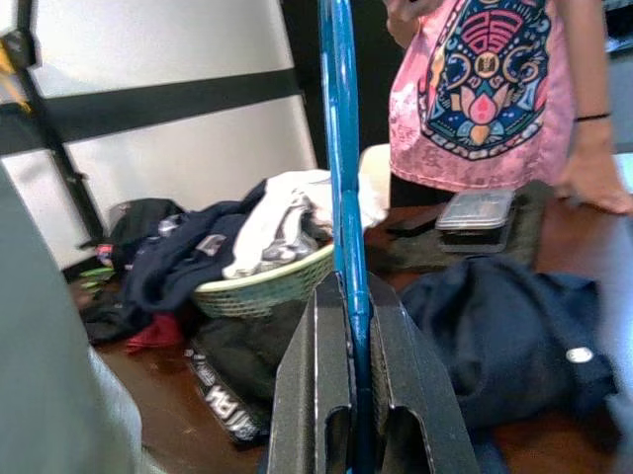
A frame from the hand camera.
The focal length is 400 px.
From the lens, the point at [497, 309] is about 33 centimetres away.
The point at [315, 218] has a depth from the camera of 51 centimetres.
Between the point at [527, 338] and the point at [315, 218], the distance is 28 centimetres.
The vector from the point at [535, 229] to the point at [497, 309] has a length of 34 centimetres.
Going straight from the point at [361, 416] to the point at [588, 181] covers 77 centimetres.
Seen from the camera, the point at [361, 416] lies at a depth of 8 centimetres.
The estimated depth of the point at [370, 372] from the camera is 8 centimetres.
